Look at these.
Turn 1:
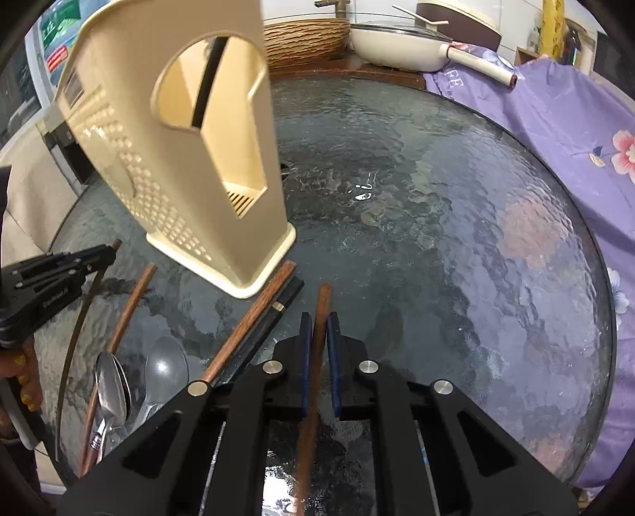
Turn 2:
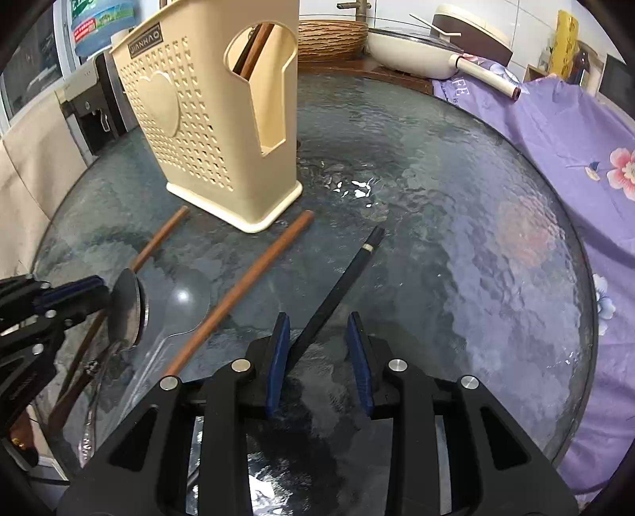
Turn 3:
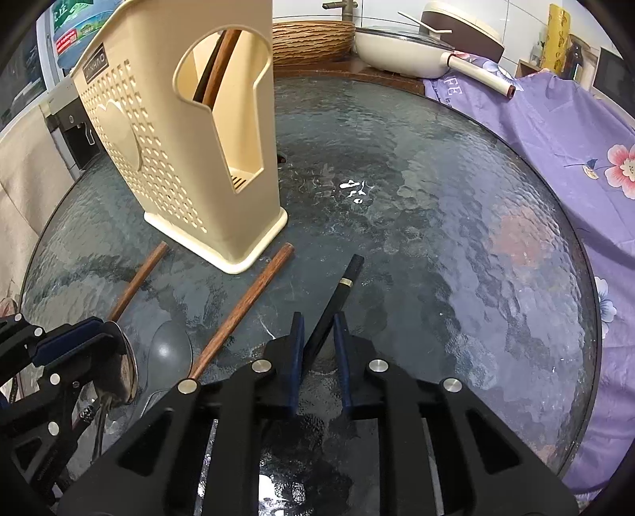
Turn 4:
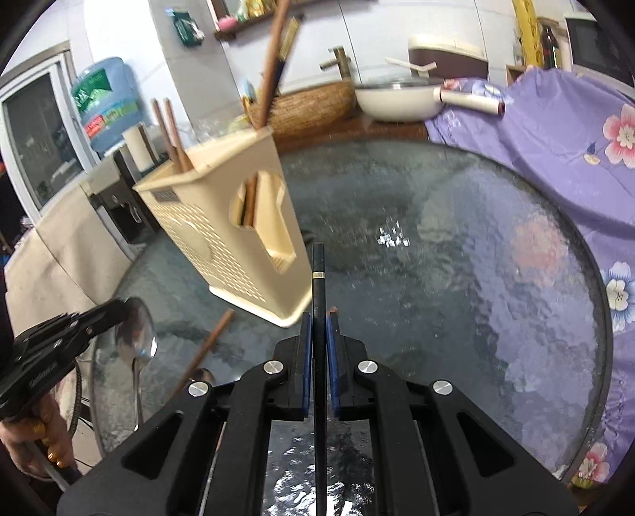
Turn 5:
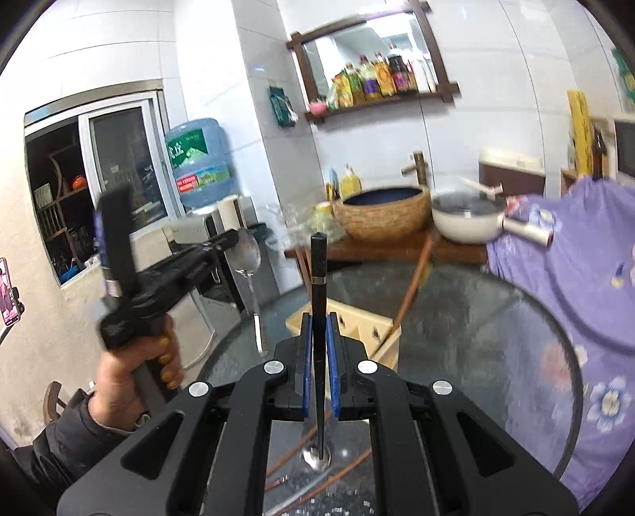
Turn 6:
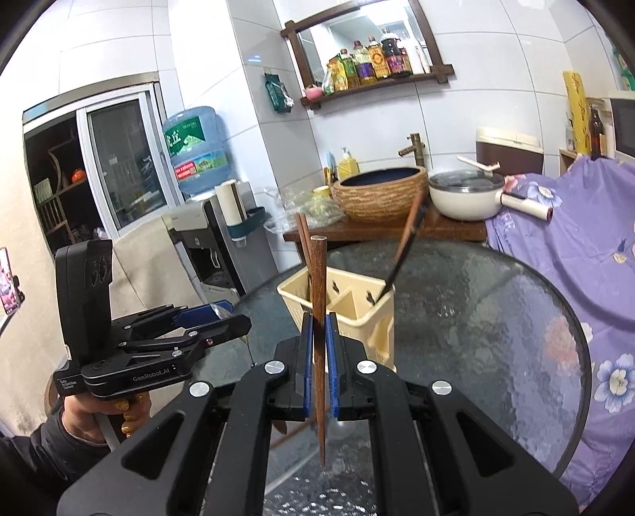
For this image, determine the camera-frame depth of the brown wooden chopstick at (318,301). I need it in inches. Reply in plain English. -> In camera coordinates, the brown wooden chopstick at (318,301) has a depth of 4.7 in.
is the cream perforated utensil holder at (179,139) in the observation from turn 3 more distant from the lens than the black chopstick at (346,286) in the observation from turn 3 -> No
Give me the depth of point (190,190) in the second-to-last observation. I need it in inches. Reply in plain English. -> Relative to the camera, point (190,190) in the second-to-last observation sits at a depth of 36.0 in.
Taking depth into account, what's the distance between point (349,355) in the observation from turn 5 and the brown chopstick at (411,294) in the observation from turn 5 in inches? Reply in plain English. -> distance from point (349,355) in the observation from turn 5 to the brown chopstick at (411,294) in the observation from turn 5 is roughly 6.8 in
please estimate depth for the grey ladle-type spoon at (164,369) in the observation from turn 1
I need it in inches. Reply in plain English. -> Relative to the camera, the grey ladle-type spoon at (164,369) in the observation from turn 1 sits at a depth of 4.8 in.
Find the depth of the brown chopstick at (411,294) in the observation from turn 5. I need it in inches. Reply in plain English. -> Judging by eye, the brown chopstick at (411,294) in the observation from turn 5 is 9.3 in from the camera.
